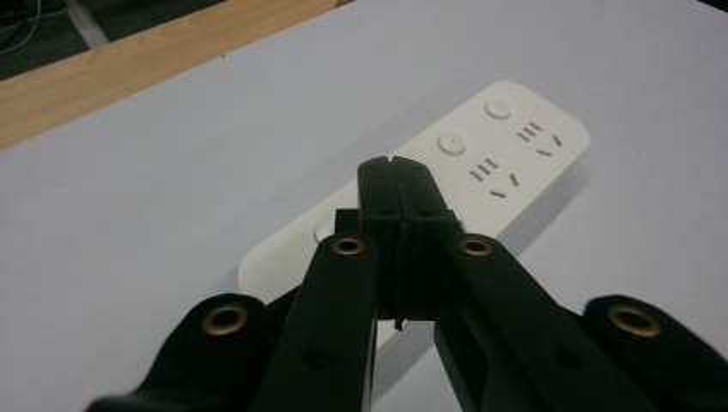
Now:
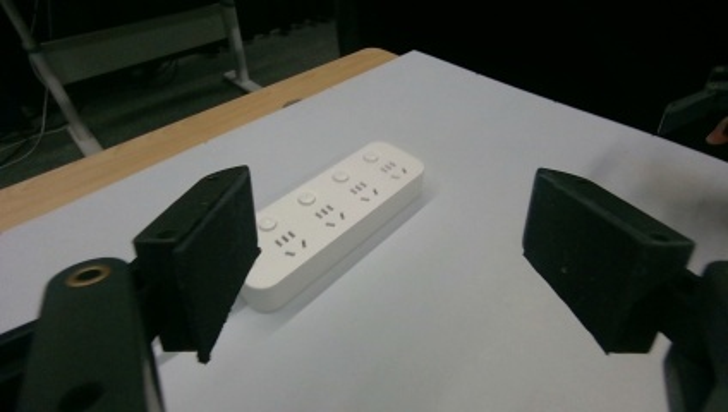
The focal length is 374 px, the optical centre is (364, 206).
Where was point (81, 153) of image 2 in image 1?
[85, 45]
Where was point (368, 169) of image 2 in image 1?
[496, 132]
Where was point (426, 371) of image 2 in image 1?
out of view
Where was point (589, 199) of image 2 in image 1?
on the gripper
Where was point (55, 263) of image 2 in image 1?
out of view
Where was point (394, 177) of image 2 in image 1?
[542, 153]
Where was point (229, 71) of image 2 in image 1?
out of view
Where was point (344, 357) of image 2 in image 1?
out of view
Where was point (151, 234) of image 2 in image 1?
on the gripper
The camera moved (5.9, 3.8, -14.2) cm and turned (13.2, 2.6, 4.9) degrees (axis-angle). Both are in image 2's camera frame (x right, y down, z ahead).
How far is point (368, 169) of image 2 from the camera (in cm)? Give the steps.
Match in image 1: (496, 132)
Lens distortion: small
Corrected for the turn = (496, 132) rotated by (-13.2, -2.6, -4.9) degrees = (472, 210)
Shift in x = 472 - 368 = 104 px
Pixels from centre = 472 - 364 = 108 px
Depth = (focal length × move right - pixels from centre × move ahead) / shift = (374 × 5.9 - 108 × (-14.2)) / 104 = (2206.6 - (-1533.6)) / 104 = 3740.2 / 104 = 36.0 cm
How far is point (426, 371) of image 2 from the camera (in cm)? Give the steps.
Match in image 1: out of view, so can't triangulate
Estimated depth ≈ 25.2 cm
